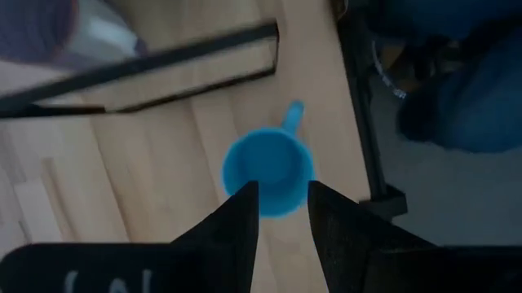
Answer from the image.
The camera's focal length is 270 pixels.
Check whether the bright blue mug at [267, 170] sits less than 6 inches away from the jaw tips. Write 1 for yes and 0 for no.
0
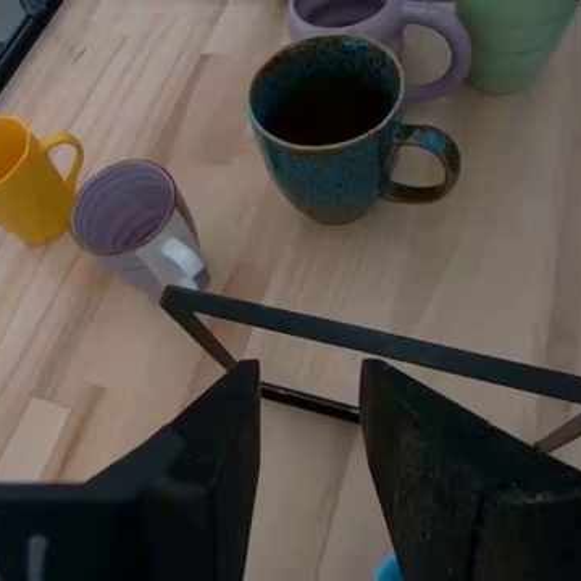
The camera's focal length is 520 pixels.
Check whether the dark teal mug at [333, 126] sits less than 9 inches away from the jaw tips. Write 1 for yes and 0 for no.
0
